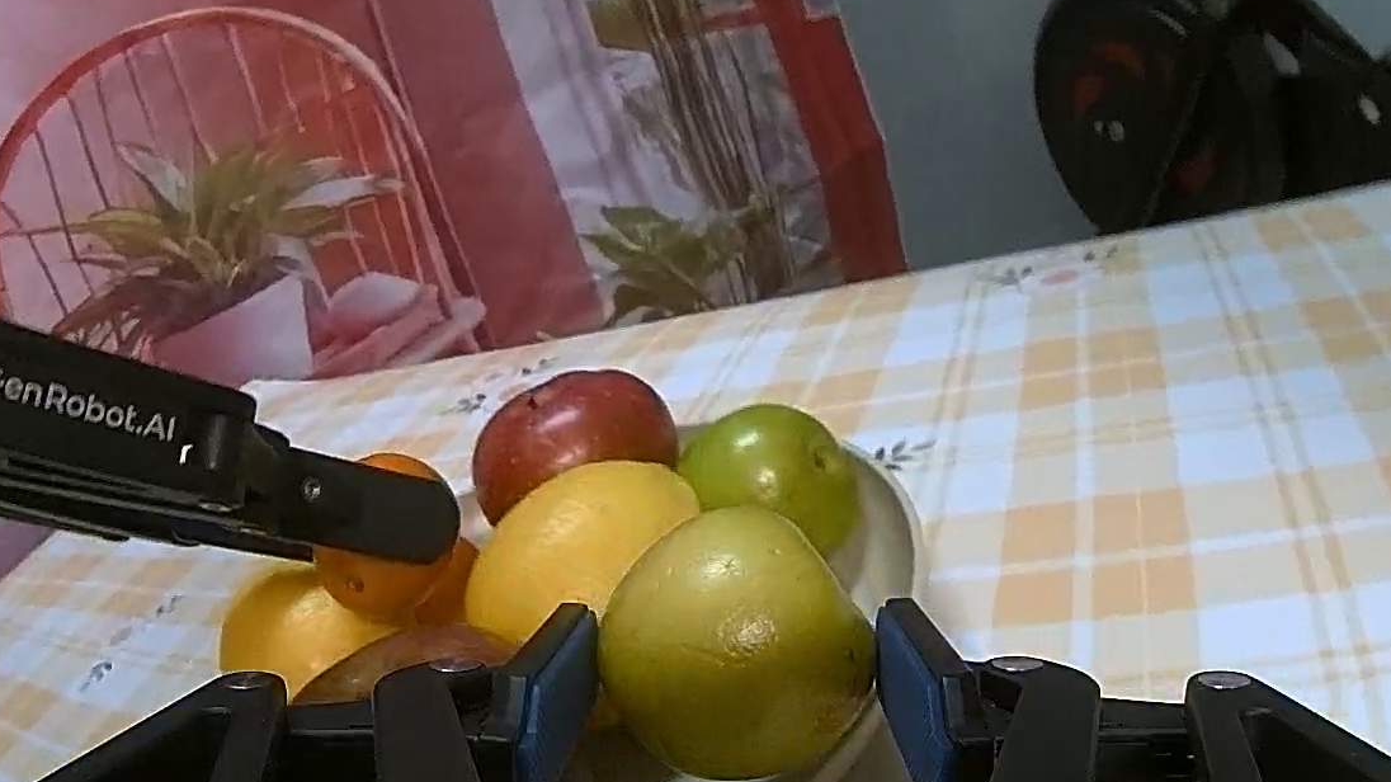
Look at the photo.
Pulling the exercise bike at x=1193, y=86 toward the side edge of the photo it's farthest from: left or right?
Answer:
left
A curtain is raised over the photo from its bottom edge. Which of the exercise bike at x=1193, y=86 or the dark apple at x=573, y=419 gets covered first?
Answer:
the dark apple
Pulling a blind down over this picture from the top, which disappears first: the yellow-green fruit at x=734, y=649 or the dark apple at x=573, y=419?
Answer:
the dark apple
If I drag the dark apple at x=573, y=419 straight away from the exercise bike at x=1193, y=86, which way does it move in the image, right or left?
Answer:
left
